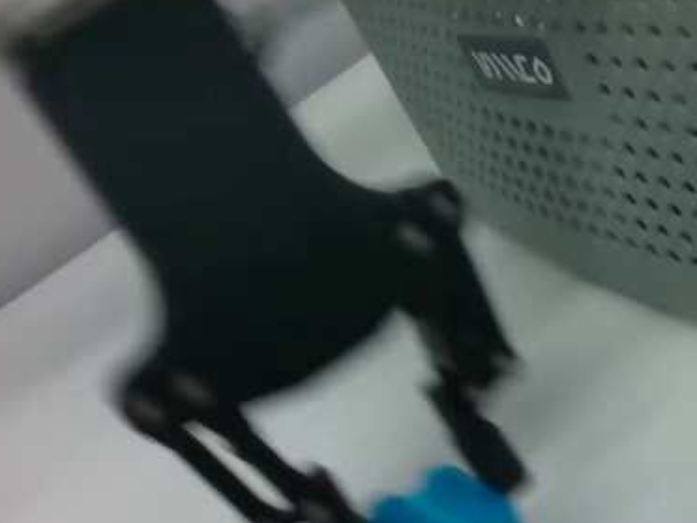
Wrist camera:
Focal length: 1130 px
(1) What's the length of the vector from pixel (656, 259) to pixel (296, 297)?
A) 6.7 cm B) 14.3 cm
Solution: B)
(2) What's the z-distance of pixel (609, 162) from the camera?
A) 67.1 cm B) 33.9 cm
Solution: B)
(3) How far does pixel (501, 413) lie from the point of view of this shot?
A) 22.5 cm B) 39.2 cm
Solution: B)
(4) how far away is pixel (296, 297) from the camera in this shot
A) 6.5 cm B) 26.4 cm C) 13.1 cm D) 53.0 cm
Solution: B)
